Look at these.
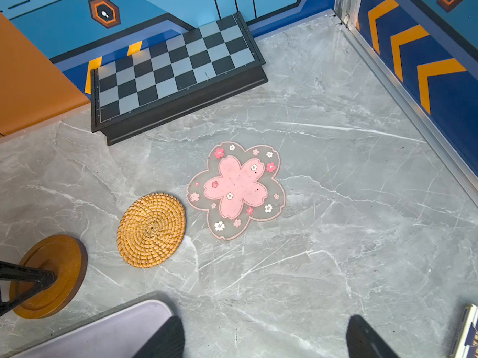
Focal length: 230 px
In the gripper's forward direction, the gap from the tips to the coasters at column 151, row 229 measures 22.6cm.
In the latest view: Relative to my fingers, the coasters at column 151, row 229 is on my left.
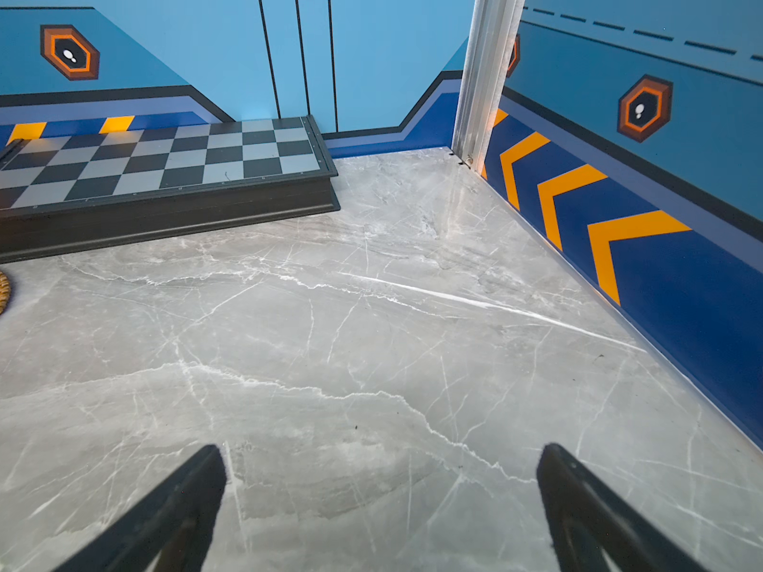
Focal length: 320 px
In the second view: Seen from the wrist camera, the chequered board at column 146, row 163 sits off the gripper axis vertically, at 3.8cm up.
